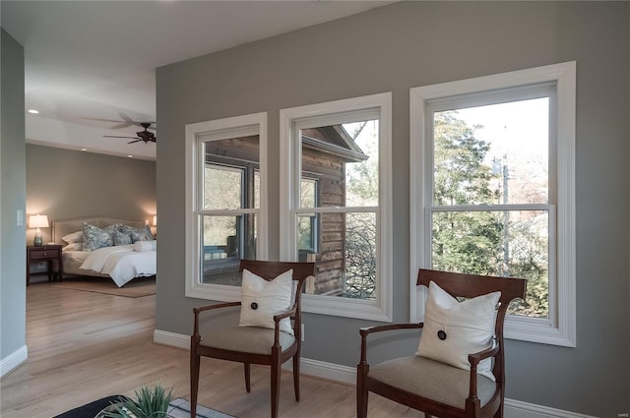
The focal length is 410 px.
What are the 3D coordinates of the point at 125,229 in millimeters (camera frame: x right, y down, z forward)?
(-3903, 426, 8430)

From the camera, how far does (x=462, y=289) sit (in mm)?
2150

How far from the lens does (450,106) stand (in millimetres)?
2645

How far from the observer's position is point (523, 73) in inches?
92.1

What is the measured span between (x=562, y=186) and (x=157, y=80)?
357 cm

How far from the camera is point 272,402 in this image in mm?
2234

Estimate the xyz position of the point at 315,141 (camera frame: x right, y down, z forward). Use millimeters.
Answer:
(4, -530, 3195)

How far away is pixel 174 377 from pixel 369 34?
285 cm

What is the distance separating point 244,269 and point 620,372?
2.25 m

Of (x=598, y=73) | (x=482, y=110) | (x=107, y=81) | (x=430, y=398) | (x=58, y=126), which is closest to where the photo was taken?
(x=430, y=398)

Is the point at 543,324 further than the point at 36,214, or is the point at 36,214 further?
the point at 36,214

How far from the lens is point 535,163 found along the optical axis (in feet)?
7.91

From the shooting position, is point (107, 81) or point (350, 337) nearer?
point (350, 337)

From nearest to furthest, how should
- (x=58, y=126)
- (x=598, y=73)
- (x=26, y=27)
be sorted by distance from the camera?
1. (x=598, y=73)
2. (x=26, y=27)
3. (x=58, y=126)

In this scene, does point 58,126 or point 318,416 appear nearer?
point 318,416

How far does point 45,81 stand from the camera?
14.8 ft

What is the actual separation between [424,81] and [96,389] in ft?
9.93

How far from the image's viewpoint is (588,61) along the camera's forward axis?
2.19 metres

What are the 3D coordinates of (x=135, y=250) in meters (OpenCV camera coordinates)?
(-3.36, 0.77, 7.65)

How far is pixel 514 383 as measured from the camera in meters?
2.37

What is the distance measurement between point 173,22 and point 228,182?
1.33 meters

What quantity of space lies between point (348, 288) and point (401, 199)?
78 centimetres

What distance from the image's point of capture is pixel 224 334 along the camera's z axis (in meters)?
2.45
